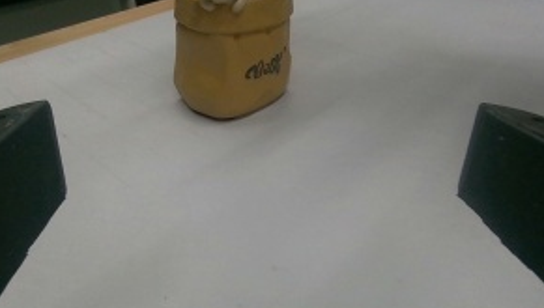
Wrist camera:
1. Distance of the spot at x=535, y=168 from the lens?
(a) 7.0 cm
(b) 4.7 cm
(a)
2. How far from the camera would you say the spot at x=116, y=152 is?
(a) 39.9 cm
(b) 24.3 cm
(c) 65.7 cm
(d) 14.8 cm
(b)
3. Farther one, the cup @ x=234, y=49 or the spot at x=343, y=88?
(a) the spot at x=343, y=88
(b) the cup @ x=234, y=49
(a)
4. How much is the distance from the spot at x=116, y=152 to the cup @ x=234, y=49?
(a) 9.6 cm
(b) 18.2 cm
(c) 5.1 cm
(a)
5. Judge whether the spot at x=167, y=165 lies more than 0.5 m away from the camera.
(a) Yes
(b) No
(b)
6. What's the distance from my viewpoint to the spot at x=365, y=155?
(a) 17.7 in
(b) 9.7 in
(b)
